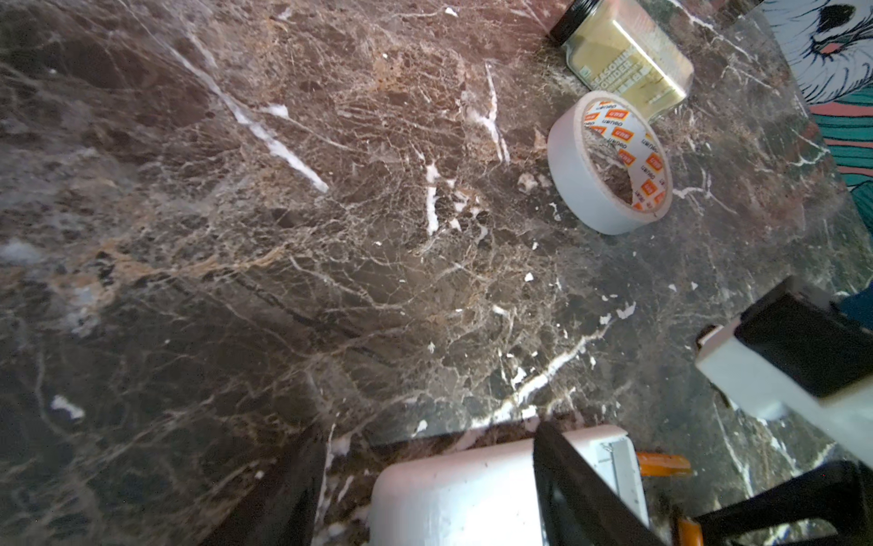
### Suppose the picture is shown in a mirror. Does the beige seasoning jar then appear on the right?
No.

### If the gripper and the white tape roll were listed in the camera's left-to-right order, would the white tape roll come first?
No.

